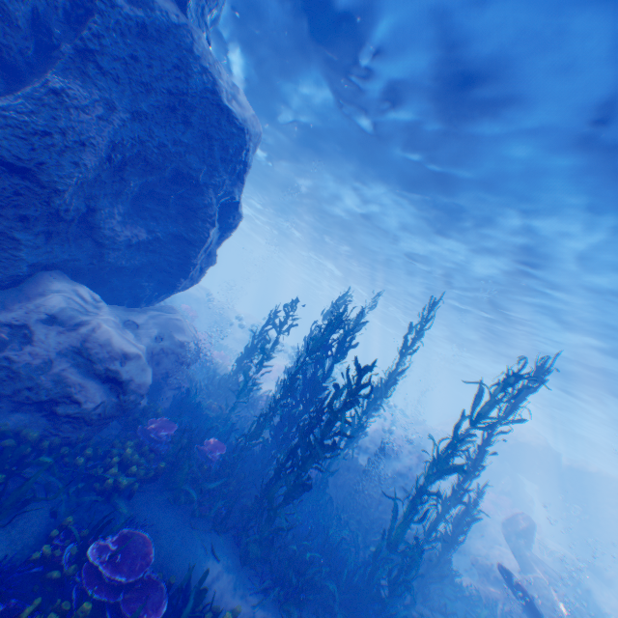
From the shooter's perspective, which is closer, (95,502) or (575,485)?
(95,502)

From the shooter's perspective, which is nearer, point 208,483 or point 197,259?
point 208,483

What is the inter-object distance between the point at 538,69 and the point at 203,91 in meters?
7.46

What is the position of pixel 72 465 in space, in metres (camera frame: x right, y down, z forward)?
(-5.01, 3.33, 6.55)

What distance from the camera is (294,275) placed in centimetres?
6231

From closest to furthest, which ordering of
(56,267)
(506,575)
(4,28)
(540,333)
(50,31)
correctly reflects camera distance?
1. (4,28)
2. (50,31)
3. (56,267)
4. (506,575)
5. (540,333)

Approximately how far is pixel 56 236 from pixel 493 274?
1698 cm

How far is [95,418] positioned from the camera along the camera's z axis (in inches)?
266

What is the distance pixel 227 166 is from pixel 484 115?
7.13 m

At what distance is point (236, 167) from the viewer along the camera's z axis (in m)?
9.18

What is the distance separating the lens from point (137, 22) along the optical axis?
20.6ft

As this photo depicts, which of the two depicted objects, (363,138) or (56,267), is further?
(363,138)

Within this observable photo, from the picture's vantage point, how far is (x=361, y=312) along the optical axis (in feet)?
32.5

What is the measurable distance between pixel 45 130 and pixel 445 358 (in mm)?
47035

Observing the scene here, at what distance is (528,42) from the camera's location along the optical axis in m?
6.25

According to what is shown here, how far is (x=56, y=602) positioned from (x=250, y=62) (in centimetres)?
1575

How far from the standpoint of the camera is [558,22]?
572 centimetres

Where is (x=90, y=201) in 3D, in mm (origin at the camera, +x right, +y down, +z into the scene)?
(-5043, -2483, 7125)

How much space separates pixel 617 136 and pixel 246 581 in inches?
506

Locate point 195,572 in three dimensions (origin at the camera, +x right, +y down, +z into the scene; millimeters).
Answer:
(-2413, 5595, 6570)

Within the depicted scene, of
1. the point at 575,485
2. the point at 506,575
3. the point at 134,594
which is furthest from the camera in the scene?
the point at 575,485

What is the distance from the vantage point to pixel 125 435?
7535 millimetres

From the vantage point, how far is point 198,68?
7.18 m
